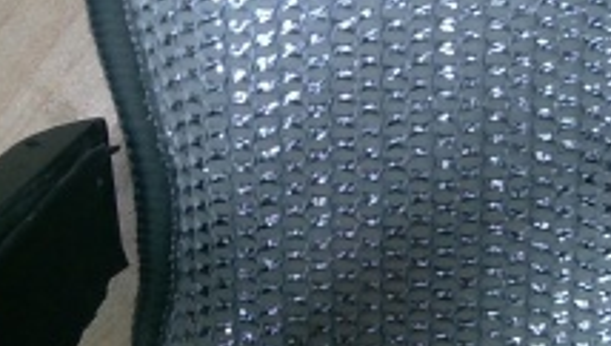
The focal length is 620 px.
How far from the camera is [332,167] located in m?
0.080

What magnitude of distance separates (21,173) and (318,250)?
0.037 meters

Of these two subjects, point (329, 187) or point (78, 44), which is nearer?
point (329, 187)

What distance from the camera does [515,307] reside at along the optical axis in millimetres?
84

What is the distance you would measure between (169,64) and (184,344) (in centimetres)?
3.8

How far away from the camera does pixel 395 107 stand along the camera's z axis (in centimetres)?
7.8

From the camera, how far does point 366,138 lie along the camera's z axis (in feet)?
0.260

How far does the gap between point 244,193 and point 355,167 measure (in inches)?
0.58

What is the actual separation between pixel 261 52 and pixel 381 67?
0.050 ft

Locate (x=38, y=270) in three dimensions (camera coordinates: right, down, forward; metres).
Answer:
(-0.030, 0.011, 0.072)

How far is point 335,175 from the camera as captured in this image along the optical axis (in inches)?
3.16

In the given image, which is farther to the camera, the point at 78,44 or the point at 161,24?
the point at 78,44

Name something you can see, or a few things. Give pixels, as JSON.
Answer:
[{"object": "silver mesh insole", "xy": [415, 92]}]

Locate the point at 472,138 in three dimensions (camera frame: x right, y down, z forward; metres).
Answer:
(0.022, -0.004, 0.079)

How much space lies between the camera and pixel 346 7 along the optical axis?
0.248 ft

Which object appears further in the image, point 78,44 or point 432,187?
point 78,44

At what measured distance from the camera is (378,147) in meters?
0.080

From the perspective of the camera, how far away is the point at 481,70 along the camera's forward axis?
0.077 metres
